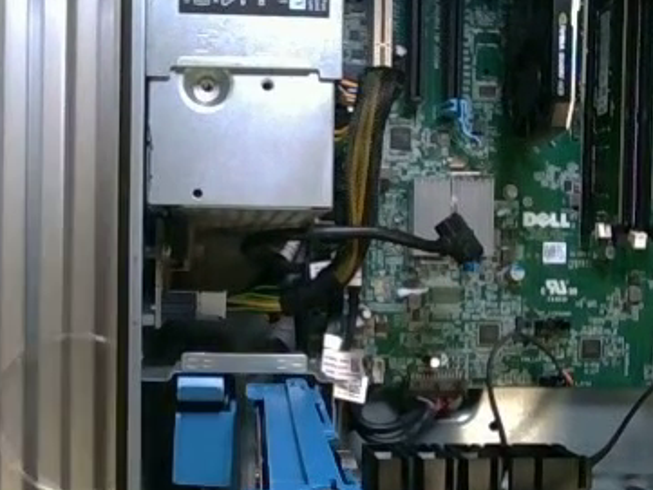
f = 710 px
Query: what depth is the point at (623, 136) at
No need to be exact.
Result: 39cm.
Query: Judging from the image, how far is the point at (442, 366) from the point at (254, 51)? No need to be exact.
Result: 22cm.
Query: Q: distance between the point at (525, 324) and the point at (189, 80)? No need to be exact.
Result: 25cm.
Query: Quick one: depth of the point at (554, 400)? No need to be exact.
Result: 43cm.
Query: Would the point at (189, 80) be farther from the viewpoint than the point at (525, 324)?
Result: Nope.
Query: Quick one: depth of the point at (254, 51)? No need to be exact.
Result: 24cm.
